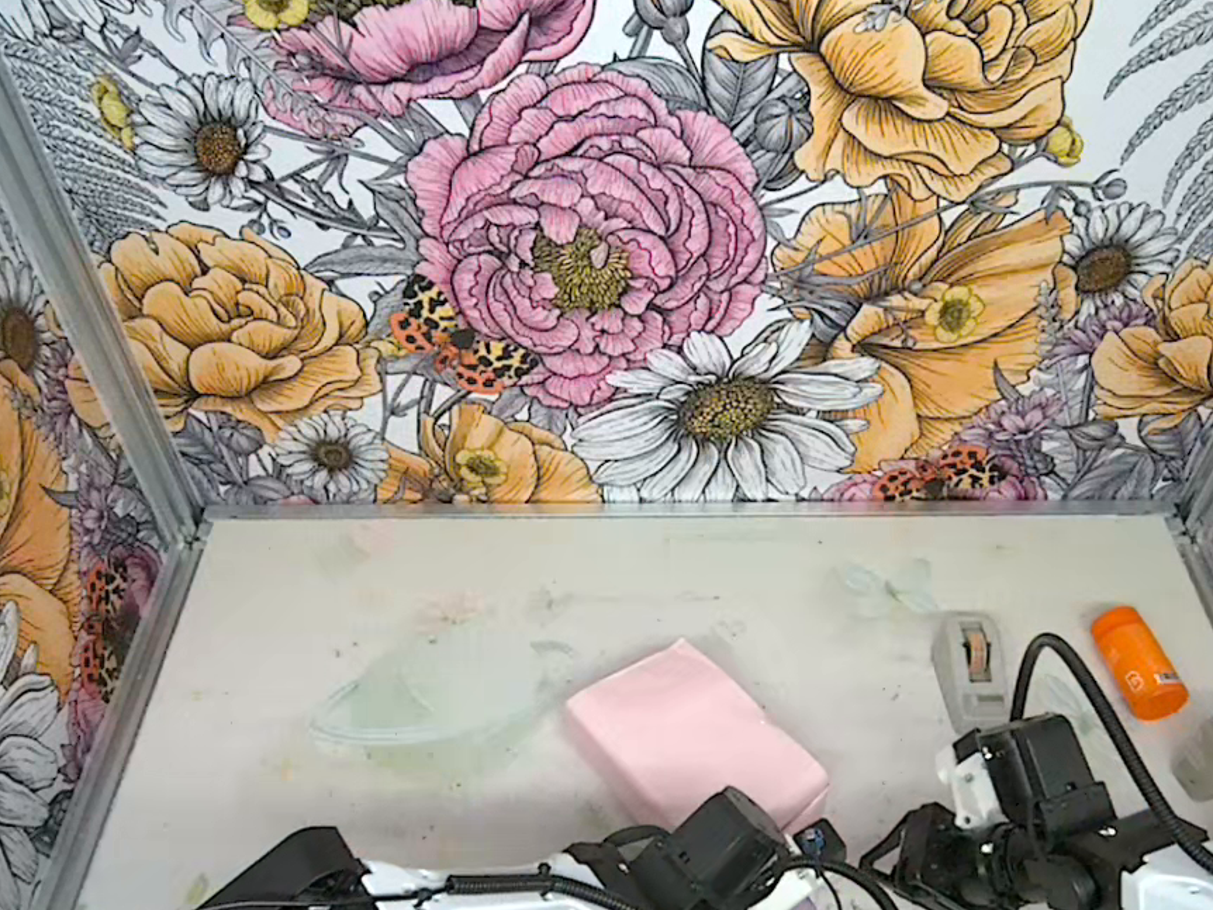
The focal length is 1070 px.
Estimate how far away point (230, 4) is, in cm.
87.0
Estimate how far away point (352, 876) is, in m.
0.51
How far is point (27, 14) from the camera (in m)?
0.87
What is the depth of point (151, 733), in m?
1.06
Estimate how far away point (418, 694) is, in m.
1.07
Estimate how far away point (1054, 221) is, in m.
1.02
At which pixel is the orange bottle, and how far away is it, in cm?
(1151, 687), 103.2 cm
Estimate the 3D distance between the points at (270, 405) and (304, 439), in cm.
5.3
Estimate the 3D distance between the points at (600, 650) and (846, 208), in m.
0.50
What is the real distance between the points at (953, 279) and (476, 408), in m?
0.52
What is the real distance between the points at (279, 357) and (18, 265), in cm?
24.6
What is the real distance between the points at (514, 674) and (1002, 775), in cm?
53.3
